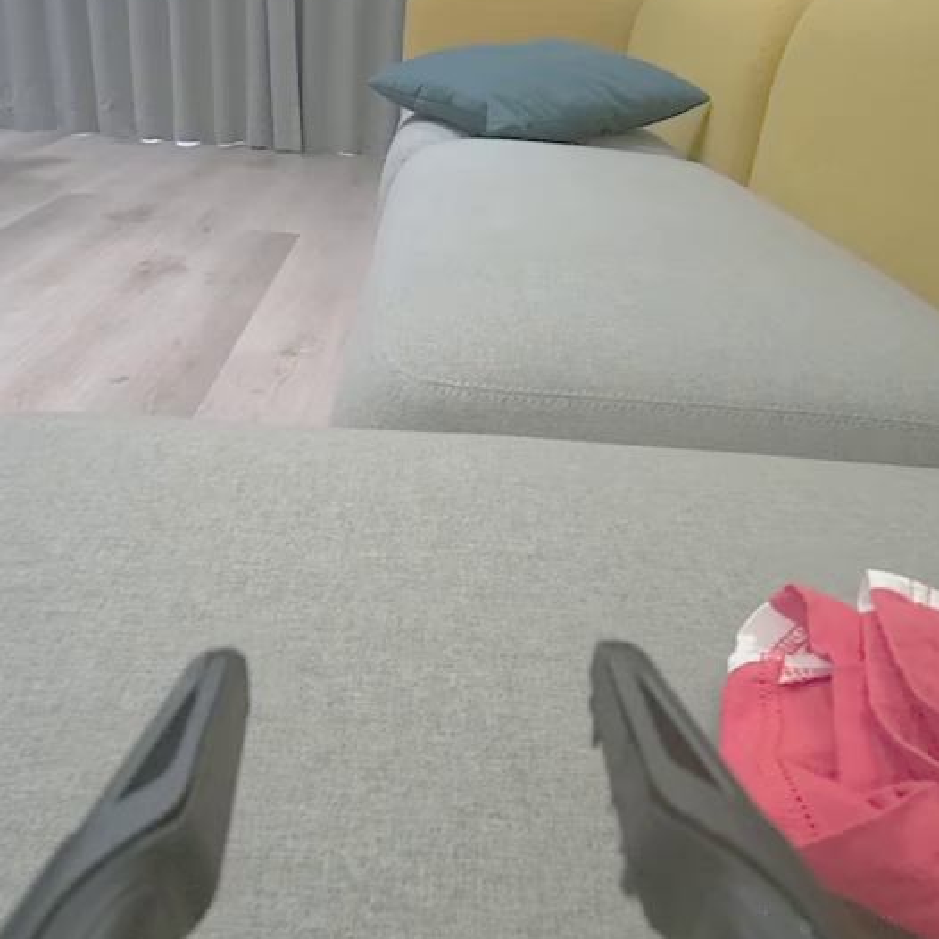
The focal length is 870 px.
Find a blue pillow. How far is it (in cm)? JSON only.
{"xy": [538, 88], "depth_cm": 152.3}
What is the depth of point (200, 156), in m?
3.168
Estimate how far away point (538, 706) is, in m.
0.266
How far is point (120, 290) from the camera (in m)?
1.808
